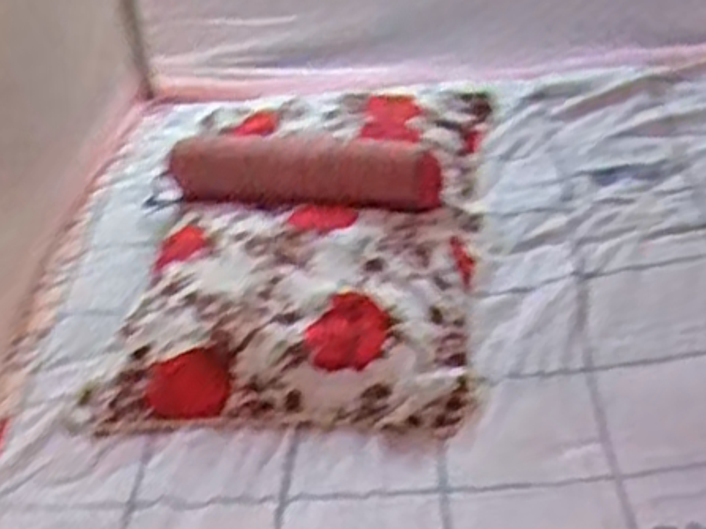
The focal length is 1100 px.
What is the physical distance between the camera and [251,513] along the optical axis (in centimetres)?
98.0

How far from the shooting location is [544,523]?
0.946 metres

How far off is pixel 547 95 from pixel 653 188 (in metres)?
0.257

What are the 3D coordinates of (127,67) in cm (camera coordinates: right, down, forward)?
(-33.8, -29.5, 163.1)

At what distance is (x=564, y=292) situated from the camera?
3.841 ft

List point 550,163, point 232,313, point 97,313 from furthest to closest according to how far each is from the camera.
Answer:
point 550,163 → point 97,313 → point 232,313

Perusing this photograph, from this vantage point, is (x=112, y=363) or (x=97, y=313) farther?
(x=97, y=313)

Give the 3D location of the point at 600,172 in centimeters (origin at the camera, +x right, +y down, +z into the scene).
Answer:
(31.2, -11.5, 139.5)

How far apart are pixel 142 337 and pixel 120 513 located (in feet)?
0.693

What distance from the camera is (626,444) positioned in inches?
39.80

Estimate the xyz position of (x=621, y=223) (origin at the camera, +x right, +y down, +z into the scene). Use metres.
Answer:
(0.316, -0.048, 1.307)

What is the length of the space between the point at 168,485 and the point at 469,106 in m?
0.747

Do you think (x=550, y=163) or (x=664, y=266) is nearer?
(x=664, y=266)

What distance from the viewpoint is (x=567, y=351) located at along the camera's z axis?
1.123m

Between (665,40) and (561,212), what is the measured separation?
56.3 centimetres

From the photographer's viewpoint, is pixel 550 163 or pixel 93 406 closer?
pixel 93 406

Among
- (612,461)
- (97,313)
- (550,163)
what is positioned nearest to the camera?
(612,461)

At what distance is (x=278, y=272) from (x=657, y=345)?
398mm

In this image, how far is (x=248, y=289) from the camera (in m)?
1.180

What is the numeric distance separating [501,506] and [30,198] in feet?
3.287

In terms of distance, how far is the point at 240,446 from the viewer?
3.433 ft

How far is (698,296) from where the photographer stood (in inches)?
45.62

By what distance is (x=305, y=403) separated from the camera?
1.074 m
